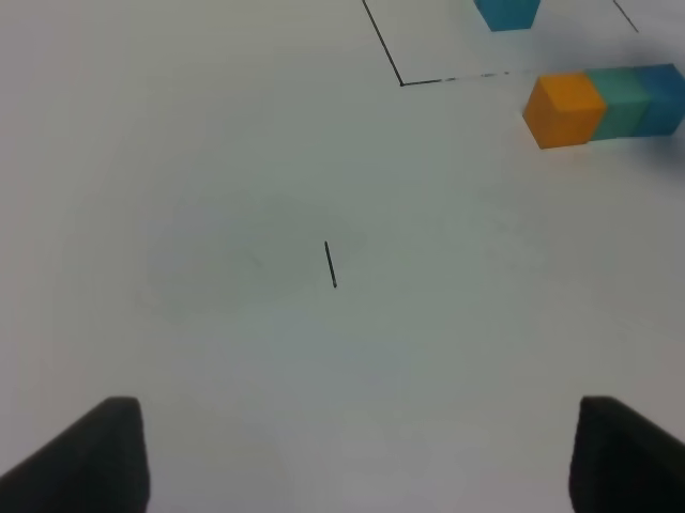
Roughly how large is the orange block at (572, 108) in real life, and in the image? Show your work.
Real size ≈ 6.4 cm
Opposite edges: (523, 114), (606, 105)
Size in pixels = sqrt((606 - 523)^2 + (114 - 105)^2) = 83 px
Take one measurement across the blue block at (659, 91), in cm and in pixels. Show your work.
Real size ≈ 5.4 cm
Opposite edges: (659, 65), (659, 135)
Size in pixels = 135 - 65 = 70 px
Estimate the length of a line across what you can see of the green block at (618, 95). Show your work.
Real size ≈ 5.2 cm
Opposite edges: (617, 69), (622, 136)
Size in pixels = sqrt((622 - 617)^2 + (136 - 69)^2) = 67 px
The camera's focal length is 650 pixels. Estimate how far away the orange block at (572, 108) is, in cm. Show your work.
Distance from the camera = focal length * real size / size in pixels = 650 * 6.4 / 83 = 50.1 cm
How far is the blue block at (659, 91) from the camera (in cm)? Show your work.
Distance from the camera = focal length * real size / size in pixels = 650 * 5.4 / 70 = 50.1 cm
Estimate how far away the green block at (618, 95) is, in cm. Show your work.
Distance from the camera = focal length * real size / size in pixels = 650 * 5.2 / 67 = 50.4 cm
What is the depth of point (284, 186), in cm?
47.2
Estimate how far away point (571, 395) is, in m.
0.39
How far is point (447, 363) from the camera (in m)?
0.40
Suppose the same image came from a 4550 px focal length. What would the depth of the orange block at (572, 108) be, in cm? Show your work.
Distance from the camera = focal length * real size / size in pixels = 4550 * 6.4 / 83 = 350.8 cm
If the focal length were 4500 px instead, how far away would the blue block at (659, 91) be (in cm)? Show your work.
Distance from the camera = focal length * real size / size in pixels = 4500 * 5.4 / 70 = 347.1 cm
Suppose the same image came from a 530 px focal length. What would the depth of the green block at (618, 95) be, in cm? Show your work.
Distance from the camera = focal length * real size / size in pixels = 530 * 5.2 / 67 = 41.1 cm
